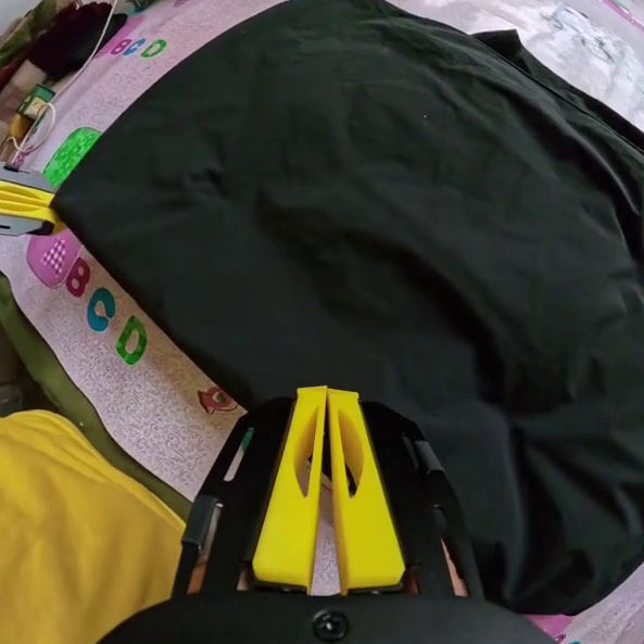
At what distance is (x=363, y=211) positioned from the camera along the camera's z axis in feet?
0.793

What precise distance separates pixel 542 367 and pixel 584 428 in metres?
0.080

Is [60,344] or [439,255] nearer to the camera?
[439,255]

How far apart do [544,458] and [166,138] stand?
0.459 meters

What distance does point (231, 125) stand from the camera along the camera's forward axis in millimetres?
262

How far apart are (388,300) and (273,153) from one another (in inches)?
6.47

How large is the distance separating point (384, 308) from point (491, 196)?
14.4cm

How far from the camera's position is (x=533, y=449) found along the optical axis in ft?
0.677

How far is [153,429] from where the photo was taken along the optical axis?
0.290 m

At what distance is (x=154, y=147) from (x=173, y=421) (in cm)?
28.2

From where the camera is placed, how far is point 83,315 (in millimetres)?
326

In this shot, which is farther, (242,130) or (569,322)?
(242,130)

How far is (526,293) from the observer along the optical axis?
22.2 cm

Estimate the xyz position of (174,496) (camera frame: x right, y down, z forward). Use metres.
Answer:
(-0.170, 0.188, 0.277)

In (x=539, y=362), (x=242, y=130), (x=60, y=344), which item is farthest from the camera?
(x=60, y=344)

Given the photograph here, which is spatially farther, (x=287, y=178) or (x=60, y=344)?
(x=60, y=344)

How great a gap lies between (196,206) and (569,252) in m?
0.331

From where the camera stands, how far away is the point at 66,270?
0.339m

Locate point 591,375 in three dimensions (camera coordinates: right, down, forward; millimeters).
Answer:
(244, 33, 208)

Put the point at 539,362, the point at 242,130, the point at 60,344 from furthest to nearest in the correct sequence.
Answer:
the point at 60,344, the point at 242,130, the point at 539,362

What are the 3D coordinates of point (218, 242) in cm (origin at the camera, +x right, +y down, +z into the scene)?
(-8.6, -6.9, 24.9)

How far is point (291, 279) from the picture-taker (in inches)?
9.66

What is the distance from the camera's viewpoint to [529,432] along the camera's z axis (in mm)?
207
